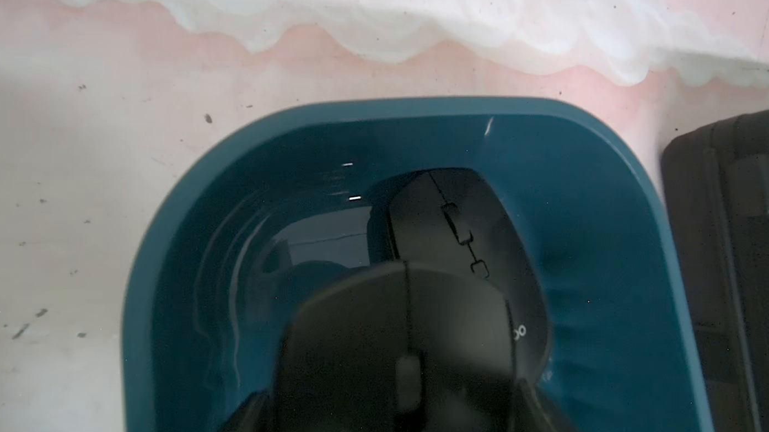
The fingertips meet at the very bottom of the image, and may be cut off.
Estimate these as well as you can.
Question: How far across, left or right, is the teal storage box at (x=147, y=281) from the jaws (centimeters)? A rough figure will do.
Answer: That's 5 centimeters to the left.

